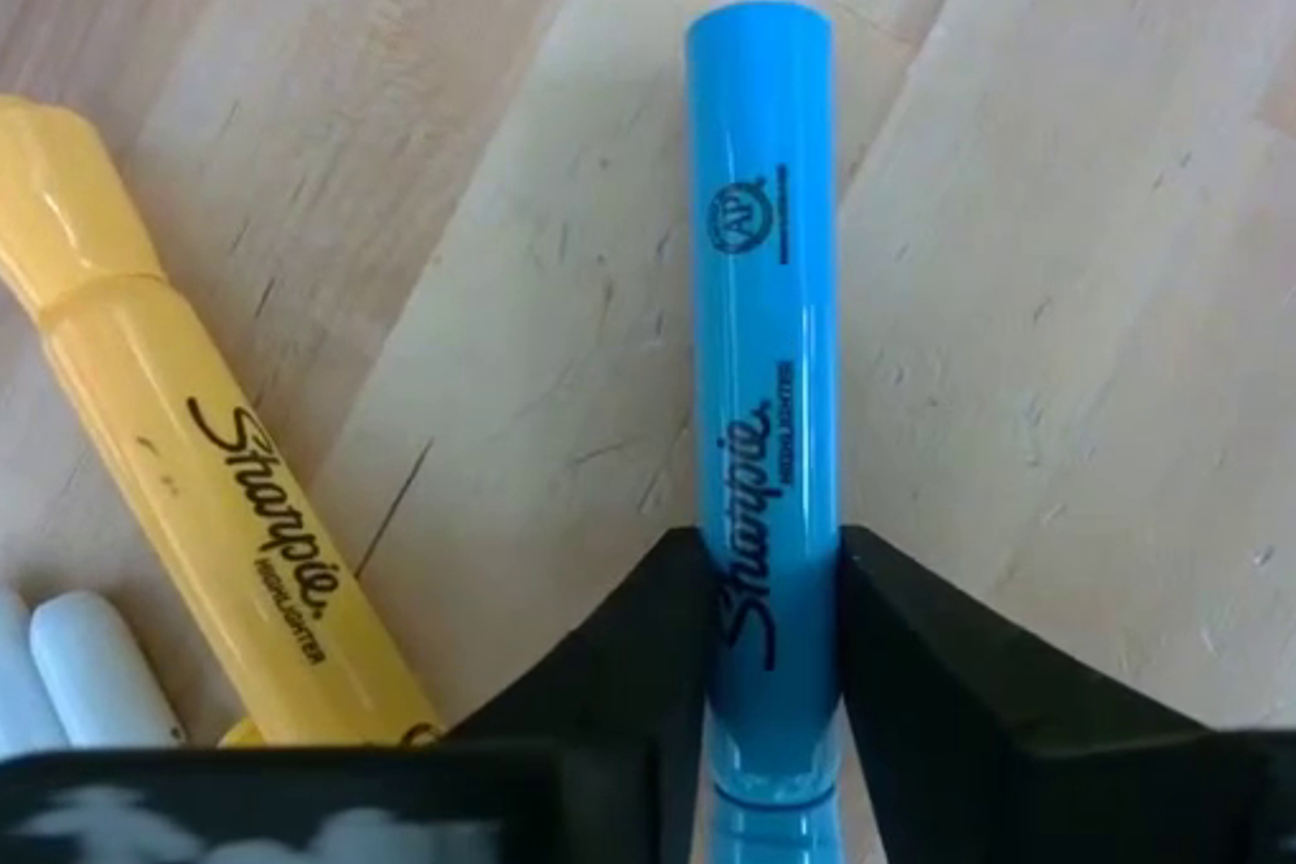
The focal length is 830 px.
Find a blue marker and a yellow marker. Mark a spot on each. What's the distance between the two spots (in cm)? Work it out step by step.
Blue marker: at (756, 283), depth ≈ 9.1 cm
Yellow marker: at (176, 463), depth ≈ 9.6 cm
Offset across the image ≈ 7.0 cm
Depth offset = 9.6 − 9.1 = 0.5 cm
Total distance = √(offset across the image² + depth offset²) = √(7.0² + 0.5²) = 7.0 cm
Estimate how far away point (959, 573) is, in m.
0.111
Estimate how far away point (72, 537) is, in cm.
11.2
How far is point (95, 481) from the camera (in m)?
0.112
